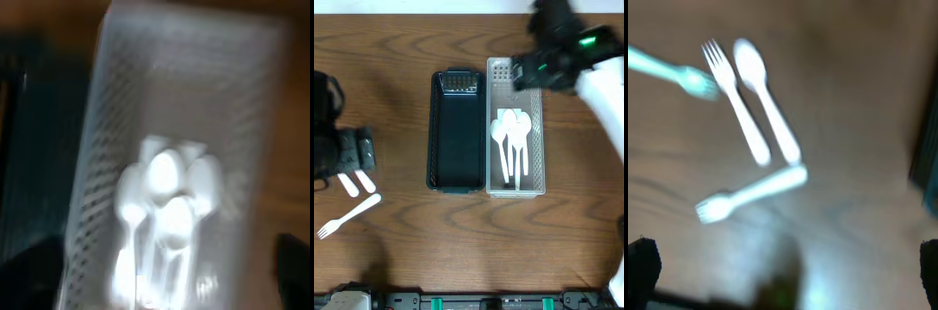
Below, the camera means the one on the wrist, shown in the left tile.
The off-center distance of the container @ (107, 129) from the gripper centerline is 2 inches left.
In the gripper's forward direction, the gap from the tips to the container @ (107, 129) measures 7 inches.
